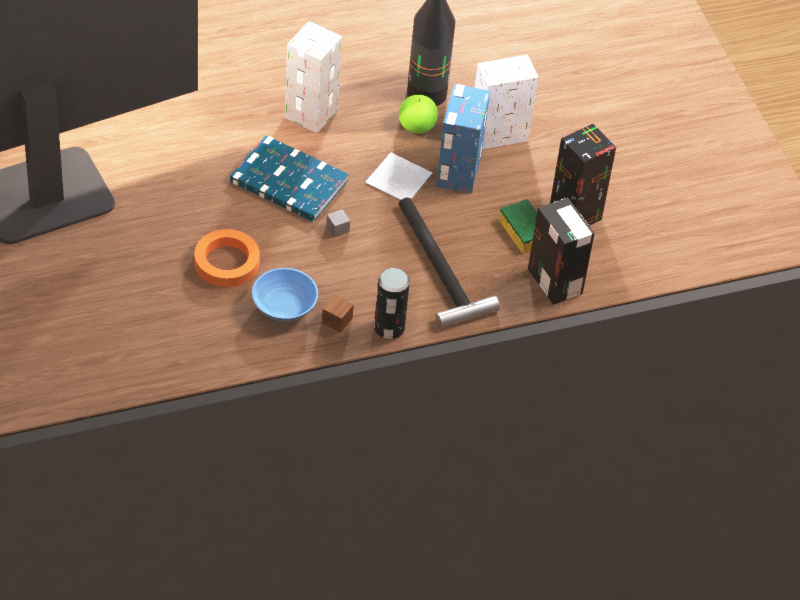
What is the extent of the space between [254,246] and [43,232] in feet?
1.22

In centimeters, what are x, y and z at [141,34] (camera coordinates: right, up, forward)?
(-43.8, 45.0, 382.5)

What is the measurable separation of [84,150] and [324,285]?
0.53 metres

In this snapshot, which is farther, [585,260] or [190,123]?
[190,123]

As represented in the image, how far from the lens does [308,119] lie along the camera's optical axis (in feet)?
13.58

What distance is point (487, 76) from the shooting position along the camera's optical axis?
404.0 centimetres

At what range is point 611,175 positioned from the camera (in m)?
4.13

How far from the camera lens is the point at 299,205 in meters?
4.01

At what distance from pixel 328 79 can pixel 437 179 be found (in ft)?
0.88

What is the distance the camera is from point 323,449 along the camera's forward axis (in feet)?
11.68

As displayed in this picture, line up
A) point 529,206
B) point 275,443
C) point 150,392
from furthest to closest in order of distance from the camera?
point 529,206 → point 150,392 → point 275,443

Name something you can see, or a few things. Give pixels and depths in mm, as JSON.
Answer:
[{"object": "sponge", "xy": [519, 223], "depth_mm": 4000}]

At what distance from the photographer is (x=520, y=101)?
160.77 inches

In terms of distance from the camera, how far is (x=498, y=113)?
13.421 ft

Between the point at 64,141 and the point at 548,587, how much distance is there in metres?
1.20

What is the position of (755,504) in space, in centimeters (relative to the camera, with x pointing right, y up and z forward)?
(65.1, -37.4, 413.1)

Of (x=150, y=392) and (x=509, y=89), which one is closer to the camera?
(x=150, y=392)

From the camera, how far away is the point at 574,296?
12.922ft
